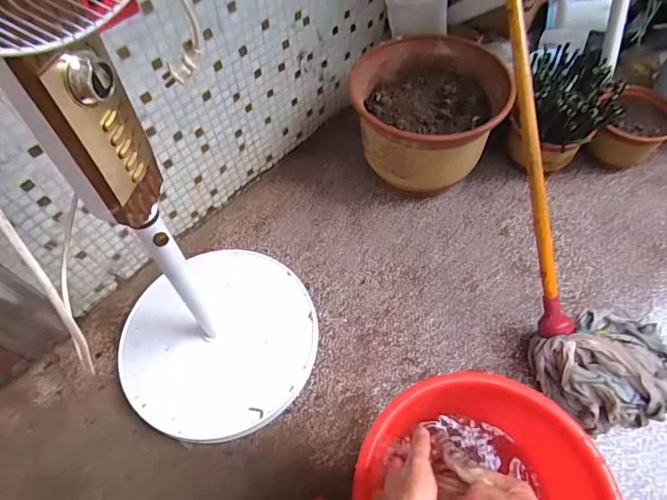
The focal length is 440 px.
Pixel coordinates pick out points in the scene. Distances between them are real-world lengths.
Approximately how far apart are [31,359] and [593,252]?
3.983ft

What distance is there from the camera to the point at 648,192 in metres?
1.03

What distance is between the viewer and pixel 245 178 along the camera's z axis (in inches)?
42.77

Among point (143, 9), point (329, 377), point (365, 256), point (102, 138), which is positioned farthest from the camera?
point (365, 256)

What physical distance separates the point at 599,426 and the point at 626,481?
3.89 inches

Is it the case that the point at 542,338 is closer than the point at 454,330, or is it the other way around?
the point at 542,338

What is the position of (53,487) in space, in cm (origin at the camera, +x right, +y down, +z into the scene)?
(-49.1, 41.6, 76.5)

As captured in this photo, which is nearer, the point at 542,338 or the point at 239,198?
the point at 542,338

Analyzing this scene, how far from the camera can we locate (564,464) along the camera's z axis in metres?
0.55

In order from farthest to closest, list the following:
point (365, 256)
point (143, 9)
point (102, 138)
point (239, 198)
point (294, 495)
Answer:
point (239, 198) > point (365, 256) > point (294, 495) > point (143, 9) > point (102, 138)

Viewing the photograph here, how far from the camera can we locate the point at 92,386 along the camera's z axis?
0.86 metres

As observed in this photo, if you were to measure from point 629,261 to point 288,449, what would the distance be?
81.9 cm

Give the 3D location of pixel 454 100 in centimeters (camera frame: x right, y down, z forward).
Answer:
(28.0, -34.5, 100.6)

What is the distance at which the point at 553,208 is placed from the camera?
1022mm

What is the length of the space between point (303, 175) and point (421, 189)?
321 millimetres

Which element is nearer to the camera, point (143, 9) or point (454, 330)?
point (143, 9)

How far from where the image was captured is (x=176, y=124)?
840 mm

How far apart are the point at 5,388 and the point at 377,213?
0.86 m

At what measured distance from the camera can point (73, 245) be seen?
82.5cm

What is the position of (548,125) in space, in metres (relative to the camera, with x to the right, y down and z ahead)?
(0.456, -0.263, 0.925)

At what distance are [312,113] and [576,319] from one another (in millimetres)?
761

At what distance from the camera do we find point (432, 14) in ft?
3.43

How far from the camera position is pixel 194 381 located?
0.83m
